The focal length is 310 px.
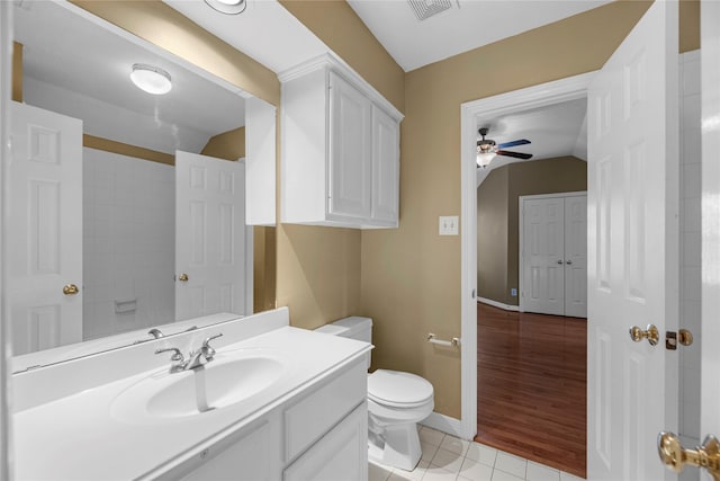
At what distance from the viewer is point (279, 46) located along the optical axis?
54.4 inches

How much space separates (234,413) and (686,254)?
70.2 inches

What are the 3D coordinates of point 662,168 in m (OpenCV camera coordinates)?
(0.93, -0.22, 0.95)

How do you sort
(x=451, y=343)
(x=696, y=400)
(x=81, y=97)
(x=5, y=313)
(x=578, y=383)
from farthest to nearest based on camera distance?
(x=578, y=383)
(x=451, y=343)
(x=696, y=400)
(x=81, y=97)
(x=5, y=313)

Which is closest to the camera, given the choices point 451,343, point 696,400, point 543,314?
point 696,400

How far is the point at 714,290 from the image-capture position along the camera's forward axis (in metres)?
0.47

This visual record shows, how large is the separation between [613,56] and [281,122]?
1536mm

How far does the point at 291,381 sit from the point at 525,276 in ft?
17.4

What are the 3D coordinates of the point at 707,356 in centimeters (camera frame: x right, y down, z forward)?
(56, 19, 49)

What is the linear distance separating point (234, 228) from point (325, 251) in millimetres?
664

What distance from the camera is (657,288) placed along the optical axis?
967 mm

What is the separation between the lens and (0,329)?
30 cm

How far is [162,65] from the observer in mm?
1151

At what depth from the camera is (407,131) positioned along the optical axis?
2.19 meters

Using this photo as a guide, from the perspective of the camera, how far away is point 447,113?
2.02 metres

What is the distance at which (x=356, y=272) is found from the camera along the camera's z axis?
7.49 feet

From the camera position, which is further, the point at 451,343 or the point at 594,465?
the point at 451,343

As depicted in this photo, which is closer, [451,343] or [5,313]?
[5,313]

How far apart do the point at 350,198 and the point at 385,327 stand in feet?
3.53

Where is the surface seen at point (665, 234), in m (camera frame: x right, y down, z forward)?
(0.93, -0.02, 0.93)

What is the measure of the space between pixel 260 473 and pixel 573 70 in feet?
7.39

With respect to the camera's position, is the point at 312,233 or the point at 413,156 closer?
the point at 312,233

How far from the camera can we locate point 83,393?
899 mm
